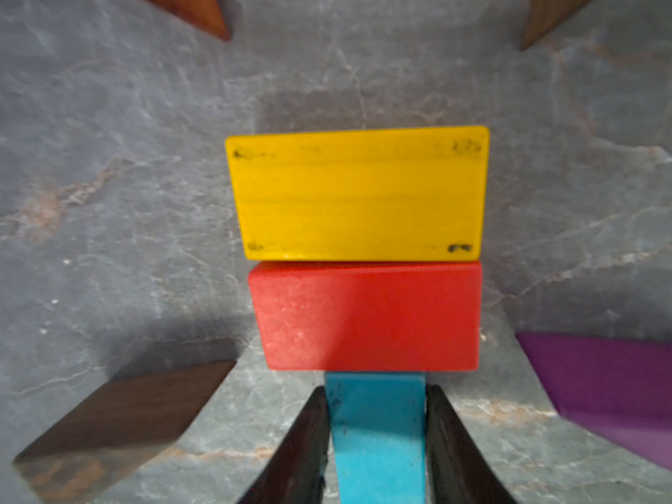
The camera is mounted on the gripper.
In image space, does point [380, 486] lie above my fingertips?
No.
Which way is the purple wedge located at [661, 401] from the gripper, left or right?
Right.
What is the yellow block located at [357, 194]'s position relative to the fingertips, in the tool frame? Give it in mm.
Left: 4 millimetres / up: 67 millimetres / forward: 3 millimetres.
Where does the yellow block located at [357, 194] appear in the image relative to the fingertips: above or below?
Above.
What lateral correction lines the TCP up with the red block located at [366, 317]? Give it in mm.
Left: 2 millimetres.
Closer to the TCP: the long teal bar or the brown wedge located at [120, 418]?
The long teal bar.
